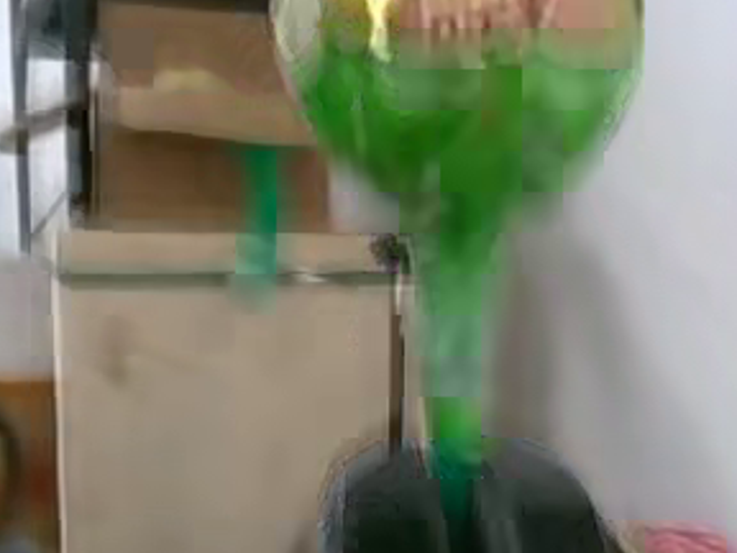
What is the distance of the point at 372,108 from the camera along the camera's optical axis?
0.098 meters

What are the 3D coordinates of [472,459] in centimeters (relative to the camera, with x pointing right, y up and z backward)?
(0.9, -1.6, -8.7)

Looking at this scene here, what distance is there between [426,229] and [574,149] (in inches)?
0.65

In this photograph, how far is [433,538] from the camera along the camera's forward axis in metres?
0.071

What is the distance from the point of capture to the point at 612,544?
0.236ft

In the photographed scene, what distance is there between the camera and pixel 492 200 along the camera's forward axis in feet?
0.329

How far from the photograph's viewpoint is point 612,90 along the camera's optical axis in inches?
4.02

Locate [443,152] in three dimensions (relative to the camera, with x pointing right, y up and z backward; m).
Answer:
(0.007, 0.012, -0.098)

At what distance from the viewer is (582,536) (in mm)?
71

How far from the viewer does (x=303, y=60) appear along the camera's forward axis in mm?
104

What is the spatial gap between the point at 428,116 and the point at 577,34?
0.053ft

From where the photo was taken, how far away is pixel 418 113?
9.7cm

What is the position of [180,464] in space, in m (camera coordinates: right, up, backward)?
(-0.162, -0.163, -0.865)

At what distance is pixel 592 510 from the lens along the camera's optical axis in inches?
2.96
